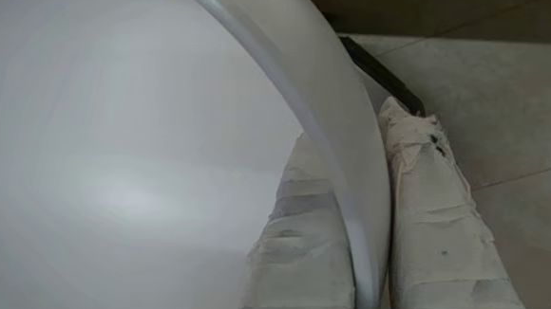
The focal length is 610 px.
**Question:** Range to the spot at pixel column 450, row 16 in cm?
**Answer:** roughly 109.9 cm

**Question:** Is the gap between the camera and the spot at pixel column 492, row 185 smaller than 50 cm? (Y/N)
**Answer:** N

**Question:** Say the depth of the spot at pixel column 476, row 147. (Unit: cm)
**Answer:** roughly 119.8 cm

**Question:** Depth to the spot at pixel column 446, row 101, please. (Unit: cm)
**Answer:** roughly 116.9 cm

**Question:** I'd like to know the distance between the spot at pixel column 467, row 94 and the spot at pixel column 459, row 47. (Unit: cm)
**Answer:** roughly 9.3 cm

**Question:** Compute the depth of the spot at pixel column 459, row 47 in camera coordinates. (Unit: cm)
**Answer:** roughly 112.0 cm

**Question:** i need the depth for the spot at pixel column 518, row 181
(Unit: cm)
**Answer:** roughly 121.1 cm

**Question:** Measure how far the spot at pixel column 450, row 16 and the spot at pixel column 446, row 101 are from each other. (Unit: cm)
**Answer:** roughly 16.5 cm

